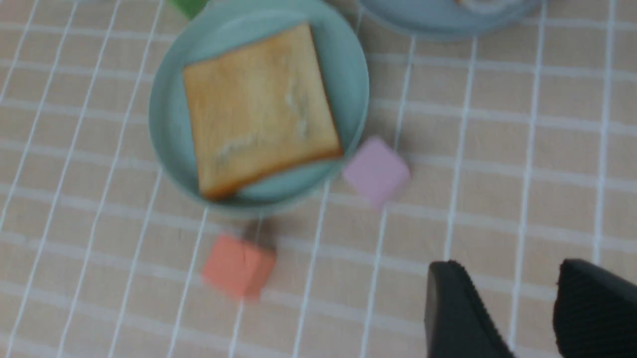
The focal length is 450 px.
Which is wider when you consider the real objects, the toast slice or the pink cube at <376, 170>? Answer: toast slice
Would a person carrying the pink cube at <376, 170> over to the toast slice have to move it toward the right or the left side of the photo? Answer: left
Which side of the orange-red cube at <240, 264> is the pink cube at <376, 170> on in the image, left or right? Answer: right
Is the orange-red cube at <240, 264> more than 91 mm wide? Answer: no
When the orange-red cube at <240, 264> is moved to the pink cube at <376, 170>, is the motion up or down in the image? Answer: up
For reaching the orange-red cube at <240, 264>, does the toast slice go up or down in the picture? Answer: down
